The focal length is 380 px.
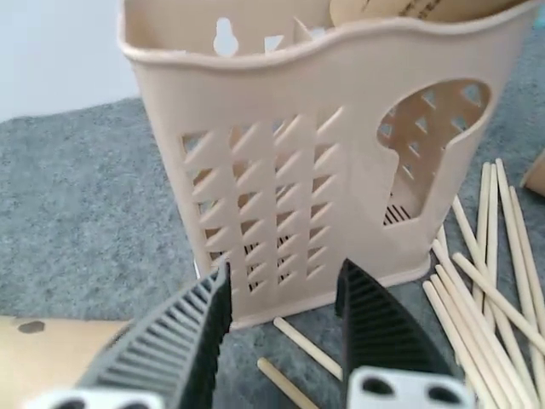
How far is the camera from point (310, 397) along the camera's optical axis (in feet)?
0.626

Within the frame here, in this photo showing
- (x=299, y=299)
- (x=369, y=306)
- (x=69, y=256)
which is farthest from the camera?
(x=69, y=256)

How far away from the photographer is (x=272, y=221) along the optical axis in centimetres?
16.6

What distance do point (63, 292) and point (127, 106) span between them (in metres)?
0.229

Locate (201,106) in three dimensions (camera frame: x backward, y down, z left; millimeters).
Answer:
(-119, -31, 22)

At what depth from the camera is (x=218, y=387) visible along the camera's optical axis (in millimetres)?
197

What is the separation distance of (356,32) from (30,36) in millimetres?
362

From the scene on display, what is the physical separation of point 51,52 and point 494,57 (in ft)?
1.262

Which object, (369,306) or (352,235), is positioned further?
(352,235)

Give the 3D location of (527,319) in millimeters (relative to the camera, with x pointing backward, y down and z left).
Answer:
(-212, 62, -141)

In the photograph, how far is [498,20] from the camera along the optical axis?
0.411 feet

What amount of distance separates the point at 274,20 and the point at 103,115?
27.7cm

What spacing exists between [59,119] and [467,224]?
38.7 cm

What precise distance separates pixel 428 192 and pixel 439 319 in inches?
2.97

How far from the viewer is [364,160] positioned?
157 millimetres

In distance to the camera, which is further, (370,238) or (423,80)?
(370,238)

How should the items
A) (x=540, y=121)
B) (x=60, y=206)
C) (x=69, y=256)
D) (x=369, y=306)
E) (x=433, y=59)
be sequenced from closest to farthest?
(x=369, y=306) → (x=433, y=59) → (x=69, y=256) → (x=60, y=206) → (x=540, y=121)

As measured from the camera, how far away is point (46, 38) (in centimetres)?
36.1

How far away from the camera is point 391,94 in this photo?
5.36 inches

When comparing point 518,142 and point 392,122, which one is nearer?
point 392,122

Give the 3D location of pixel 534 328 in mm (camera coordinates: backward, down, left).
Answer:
(-200, 64, -137)

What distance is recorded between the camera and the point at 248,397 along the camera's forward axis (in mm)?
193

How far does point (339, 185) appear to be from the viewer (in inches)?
6.40
